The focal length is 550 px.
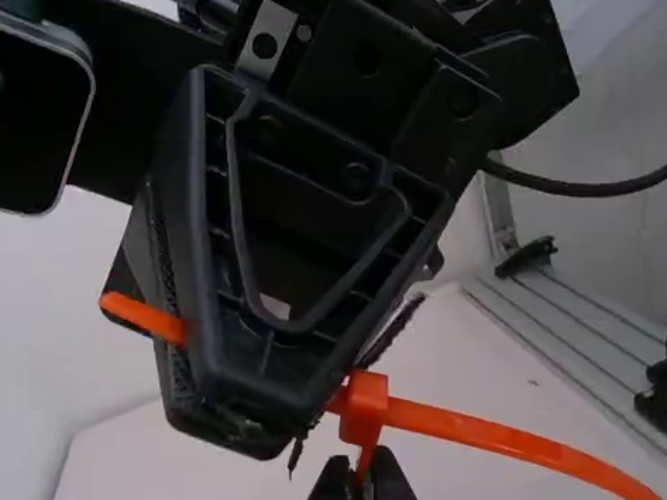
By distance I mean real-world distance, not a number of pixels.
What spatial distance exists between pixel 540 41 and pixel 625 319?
0.556m

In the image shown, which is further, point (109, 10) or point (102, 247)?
point (102, 247)

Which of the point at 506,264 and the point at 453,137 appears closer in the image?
the point at 453,137

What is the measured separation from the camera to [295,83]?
0.138 m

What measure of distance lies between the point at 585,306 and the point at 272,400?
73.3 centimetres

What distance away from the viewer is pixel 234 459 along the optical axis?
70.1cm

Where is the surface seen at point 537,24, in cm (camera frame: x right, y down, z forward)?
(8.4, -9.3, 22.7)

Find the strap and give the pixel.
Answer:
[571,459]

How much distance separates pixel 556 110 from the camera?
230 millimetres

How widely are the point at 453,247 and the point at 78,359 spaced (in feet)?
2.065

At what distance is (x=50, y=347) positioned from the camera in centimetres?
84.3

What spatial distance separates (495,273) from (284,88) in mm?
785

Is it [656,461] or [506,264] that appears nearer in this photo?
[656,461]

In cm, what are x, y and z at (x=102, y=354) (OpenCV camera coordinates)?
(-36.1, 16.4, 86.5)

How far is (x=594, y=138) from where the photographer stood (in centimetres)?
93.3

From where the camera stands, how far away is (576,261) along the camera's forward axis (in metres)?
0.996

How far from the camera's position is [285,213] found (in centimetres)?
12.4

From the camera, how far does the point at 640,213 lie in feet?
3.291
